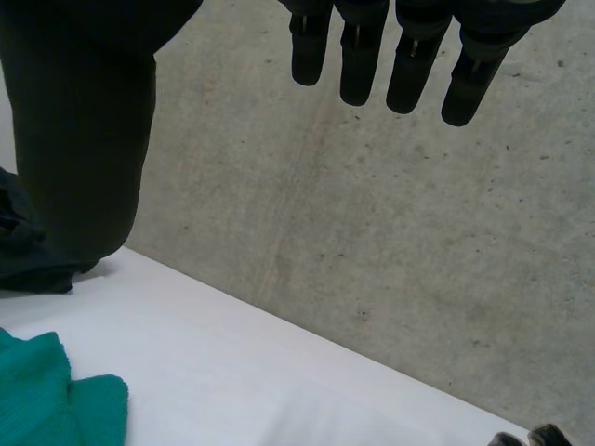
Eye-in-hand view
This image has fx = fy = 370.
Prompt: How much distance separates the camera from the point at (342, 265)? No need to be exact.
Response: approximately 711 mm

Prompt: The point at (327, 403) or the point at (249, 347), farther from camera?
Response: the point at (249, 347)

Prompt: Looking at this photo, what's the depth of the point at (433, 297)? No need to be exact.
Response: approximately 663 mm

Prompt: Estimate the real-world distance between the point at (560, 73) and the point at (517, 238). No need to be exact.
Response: approximately 276 mm

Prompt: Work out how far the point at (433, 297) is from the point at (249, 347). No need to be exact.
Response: approximately 340 mm

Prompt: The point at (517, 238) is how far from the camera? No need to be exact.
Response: approximately 618 mm

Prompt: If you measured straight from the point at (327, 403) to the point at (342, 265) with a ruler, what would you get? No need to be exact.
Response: approximately 270 mm

